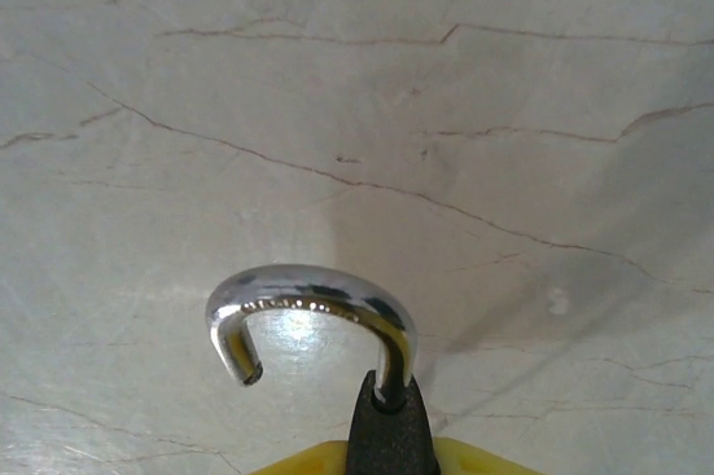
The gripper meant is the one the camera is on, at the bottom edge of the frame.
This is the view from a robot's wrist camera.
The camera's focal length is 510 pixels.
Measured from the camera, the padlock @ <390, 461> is 8 centimetres away.
